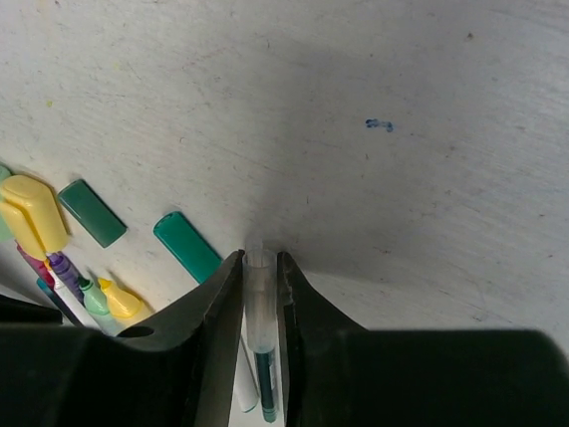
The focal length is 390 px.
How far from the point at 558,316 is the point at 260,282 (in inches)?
3.68

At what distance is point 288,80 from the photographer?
0.099 m

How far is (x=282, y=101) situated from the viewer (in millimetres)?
104

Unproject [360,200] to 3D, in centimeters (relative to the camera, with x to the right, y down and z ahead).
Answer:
(2.2, -0.4, 11.7)

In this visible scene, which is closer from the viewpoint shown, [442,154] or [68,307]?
[442,154]

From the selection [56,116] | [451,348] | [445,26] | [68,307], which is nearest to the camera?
[451,348]

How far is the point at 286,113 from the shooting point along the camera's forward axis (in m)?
0.106

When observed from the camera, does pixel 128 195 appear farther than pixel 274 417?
No

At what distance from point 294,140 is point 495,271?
71 mm

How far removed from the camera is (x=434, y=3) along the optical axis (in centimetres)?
7.7

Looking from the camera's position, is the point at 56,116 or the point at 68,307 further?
the point at 68,307

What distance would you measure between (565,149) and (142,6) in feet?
0.352

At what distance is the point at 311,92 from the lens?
9.9cm

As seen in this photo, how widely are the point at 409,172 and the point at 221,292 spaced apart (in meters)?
0.059

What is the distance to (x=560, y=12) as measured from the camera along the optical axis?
0.232 ft

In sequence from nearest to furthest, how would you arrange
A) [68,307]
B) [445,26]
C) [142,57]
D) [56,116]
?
[445,26], [142,57], [56,116], [68,307]

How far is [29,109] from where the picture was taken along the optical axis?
0.483 feet

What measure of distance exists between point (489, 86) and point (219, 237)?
10.7cm

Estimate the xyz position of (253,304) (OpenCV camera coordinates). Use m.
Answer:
(-0.011, 0.032, 0.138)

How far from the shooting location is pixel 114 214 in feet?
0.572

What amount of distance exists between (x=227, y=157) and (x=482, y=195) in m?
0.075

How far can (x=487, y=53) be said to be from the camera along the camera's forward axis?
0.079m

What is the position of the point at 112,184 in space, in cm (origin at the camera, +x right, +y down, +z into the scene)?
(-7.1, -1.2, 15.9)
